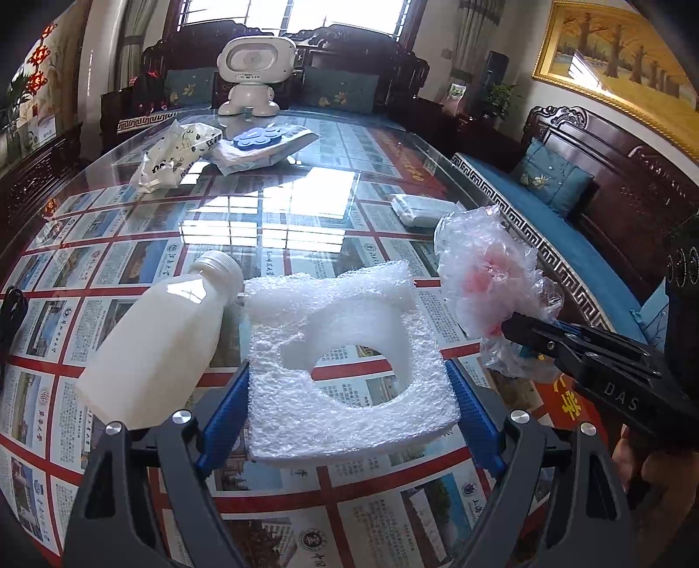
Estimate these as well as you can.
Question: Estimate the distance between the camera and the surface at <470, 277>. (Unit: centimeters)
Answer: 16.3 cm

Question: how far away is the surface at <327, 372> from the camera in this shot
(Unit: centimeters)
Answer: 18.1 cm

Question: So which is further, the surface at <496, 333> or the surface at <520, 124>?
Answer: The surface at <520, 124>

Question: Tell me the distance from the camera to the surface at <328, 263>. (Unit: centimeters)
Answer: 26.1 cm

